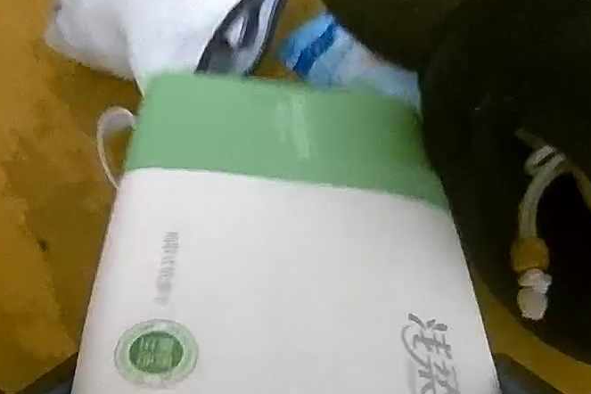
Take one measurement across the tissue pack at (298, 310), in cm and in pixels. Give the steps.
Physical span ≈ 8.2 cm
Edge pixels: (90, 304), (479, 316)
Apparent span = √((479 − 90)² + (316 − 304)²) = 389 px
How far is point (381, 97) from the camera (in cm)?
20.0
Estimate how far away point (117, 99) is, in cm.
26.7
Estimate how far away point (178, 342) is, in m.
0.12
